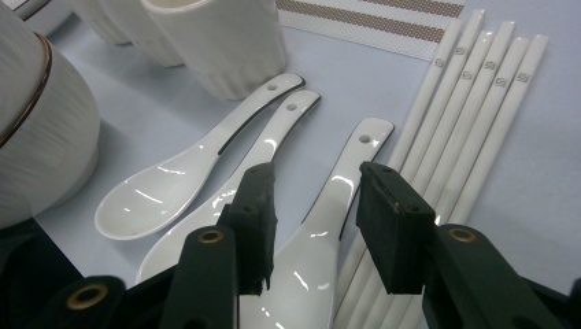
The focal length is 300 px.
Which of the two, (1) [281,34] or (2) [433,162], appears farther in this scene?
(1) [281,34]

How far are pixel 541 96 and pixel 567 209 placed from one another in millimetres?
57

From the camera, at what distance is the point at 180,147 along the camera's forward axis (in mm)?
184

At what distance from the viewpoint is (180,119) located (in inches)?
7.67

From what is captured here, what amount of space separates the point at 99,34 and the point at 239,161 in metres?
0.181

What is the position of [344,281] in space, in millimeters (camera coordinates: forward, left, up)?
(126, -23, -50)

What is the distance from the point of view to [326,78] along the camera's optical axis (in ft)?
0.595

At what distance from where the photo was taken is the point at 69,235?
174mm

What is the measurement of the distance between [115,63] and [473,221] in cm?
27.0

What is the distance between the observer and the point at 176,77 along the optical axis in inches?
8.45

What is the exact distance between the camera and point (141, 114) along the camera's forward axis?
0.206 meters

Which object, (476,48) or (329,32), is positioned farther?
(329,32)

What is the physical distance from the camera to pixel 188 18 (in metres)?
0.132

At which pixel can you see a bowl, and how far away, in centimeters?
[41,129], 13.6 centimeters

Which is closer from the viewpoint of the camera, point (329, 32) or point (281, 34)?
point (281, 34)

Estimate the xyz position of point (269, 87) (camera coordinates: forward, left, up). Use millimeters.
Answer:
(175, 12, 45)

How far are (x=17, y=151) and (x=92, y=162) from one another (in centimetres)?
5.5

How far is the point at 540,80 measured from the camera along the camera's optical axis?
5.86 inches
